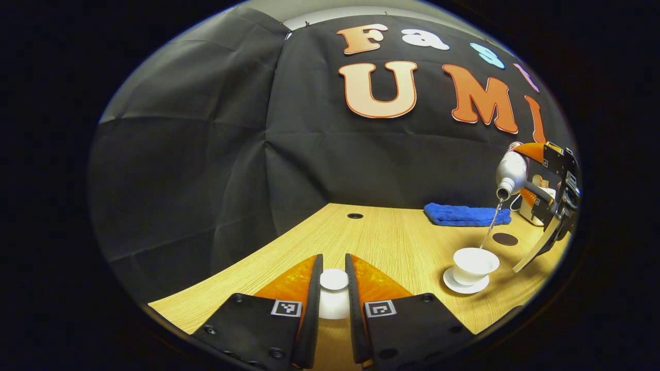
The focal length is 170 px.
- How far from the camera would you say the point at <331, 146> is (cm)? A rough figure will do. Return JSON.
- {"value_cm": 66}
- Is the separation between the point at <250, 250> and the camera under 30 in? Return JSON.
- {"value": true}
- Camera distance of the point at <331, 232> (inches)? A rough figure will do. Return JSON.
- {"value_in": 17}
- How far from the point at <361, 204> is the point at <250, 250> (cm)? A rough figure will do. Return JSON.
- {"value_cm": 52}
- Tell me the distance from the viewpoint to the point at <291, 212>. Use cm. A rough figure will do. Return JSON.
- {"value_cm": 73}
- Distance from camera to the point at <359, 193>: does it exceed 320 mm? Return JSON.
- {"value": true}
